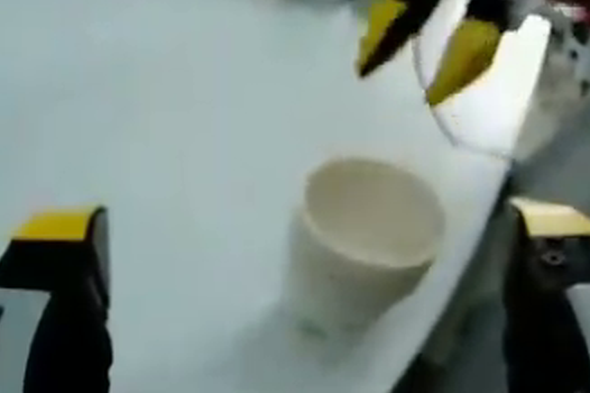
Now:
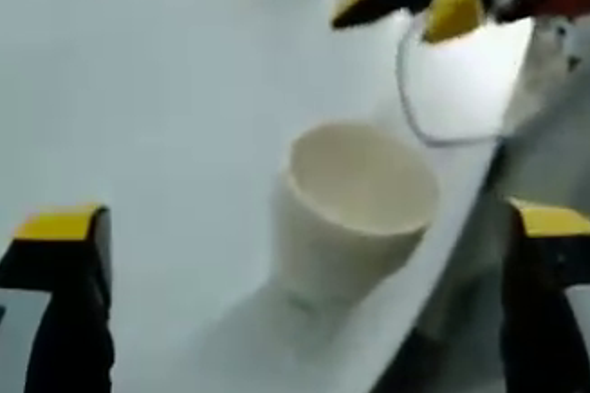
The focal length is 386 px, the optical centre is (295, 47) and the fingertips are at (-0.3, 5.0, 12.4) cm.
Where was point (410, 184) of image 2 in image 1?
[419, 218]
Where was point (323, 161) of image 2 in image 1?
[337, 197]
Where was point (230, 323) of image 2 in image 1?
[240, 344]
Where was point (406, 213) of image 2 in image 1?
[415, 246]
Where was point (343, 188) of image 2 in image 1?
[355, 222]
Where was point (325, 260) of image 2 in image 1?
[336, 290]
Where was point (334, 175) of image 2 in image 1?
[347, 210]
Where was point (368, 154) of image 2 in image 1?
[380, 189]
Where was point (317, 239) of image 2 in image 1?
[329, 271]
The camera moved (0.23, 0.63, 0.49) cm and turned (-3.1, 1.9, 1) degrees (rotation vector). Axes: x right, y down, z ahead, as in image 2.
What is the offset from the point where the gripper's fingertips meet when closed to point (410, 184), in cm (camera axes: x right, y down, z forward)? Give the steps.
Same point in image 1: (419, 218)
Lens distortion: too large to triangulate
Depth ≈ 16.5 cm
Right of the camera ≈ 5.3 cm
Down from the camera ≈ 6.4 cm
Offset = (right, down, depth) − fingertips = (5.3, 6.4, 16.5) − (-0.3, 5.0, 12.4) = (5.6, 1.4, 4.1) cm
Between the fingers? no
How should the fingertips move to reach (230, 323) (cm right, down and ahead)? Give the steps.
Same point in image 1: (240, 344)
Lens distortion: too large to triangulate
Depth ≈ 17.5 cm
Right of the camera ≈ -3.7 cm
Down from the camera ≈ 15.7 cm
Offset = (right, down, depth) − fingertips = (-3.7, 15.7, 17.5) − (-0.3, 5.0, 12.4) = (-3.4, 10.7, 5.1) cm
Between the fingers? no
